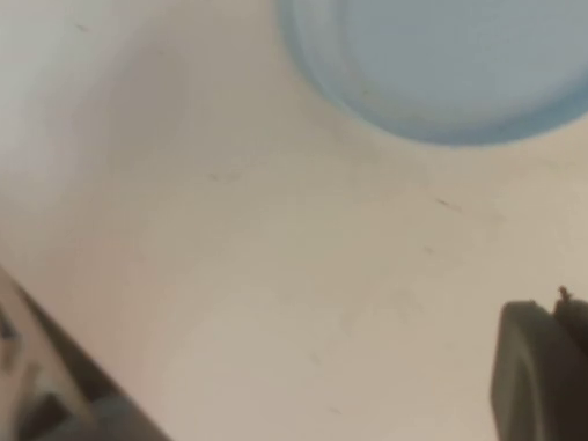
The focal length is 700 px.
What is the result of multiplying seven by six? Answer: The result is forty-two.
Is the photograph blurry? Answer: Yes, the photograph is blurry.
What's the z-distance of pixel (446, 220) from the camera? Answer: Pixel (446, 220) sits 34.8 centimeters from the camera.
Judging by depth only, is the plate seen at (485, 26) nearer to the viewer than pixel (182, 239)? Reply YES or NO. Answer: YES.
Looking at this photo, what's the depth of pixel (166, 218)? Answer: The distance between the camera and pixel (166, 218) comes out to 40.3 centimeters.
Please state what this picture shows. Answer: The picture shows a blurry close view of a pale surface with part of a light blue, rounded, plate-like object and a dark gripper part at the edge.
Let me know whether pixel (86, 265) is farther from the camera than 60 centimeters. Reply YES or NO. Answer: NO.
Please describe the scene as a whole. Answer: A pale, slightly marked surface fills most of the view, with a light blue, rounded, plate-like object partly visible at the top right. A dark gripper part appears at the lower right. At the lower left, the surface ends at a diagonal edge, beyond which there are dark and beige shapes.
